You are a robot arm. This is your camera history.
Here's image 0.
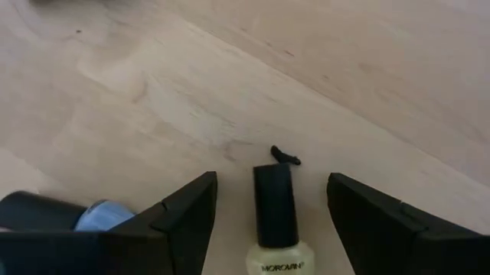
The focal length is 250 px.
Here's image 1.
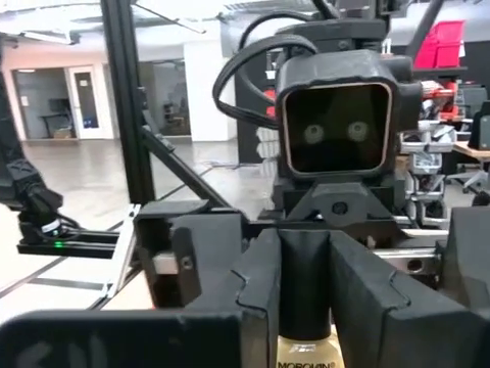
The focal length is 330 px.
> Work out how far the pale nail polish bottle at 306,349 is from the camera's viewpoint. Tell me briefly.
Close to 92 millimetres.
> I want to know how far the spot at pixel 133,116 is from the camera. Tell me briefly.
Maybe 545 millimetres.
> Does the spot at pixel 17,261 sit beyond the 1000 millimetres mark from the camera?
Yes.
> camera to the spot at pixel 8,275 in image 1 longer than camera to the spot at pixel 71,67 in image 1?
No.
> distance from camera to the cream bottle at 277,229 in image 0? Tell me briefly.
That's 91 millimetres.
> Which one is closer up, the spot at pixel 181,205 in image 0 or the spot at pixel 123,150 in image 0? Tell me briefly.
Should be the spot at pixel 181,205 in image 0.
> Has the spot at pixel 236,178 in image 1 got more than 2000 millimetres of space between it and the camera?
Yes.
